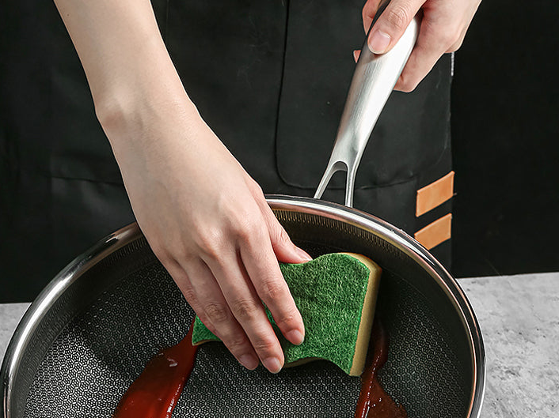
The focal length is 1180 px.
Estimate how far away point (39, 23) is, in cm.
89.4
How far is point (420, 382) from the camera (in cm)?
75.7
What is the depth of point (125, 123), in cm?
68.5
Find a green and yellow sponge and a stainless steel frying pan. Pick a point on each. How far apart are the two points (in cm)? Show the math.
Green and yellow sponge: pixel (328, 310), depth ≈ 74.2 cm
Stainless steel frying pan: pixel (238, 412), depth ≈ 77.0 cm
Offset in the image plane ≈ 8.7 cm
Depth offset = 77.0 − 74.2 = 2.8 cm
Total distance = √(offset in the image plane² + depth offset²) = √(8.7² + 2.8²) = 9.1 cm
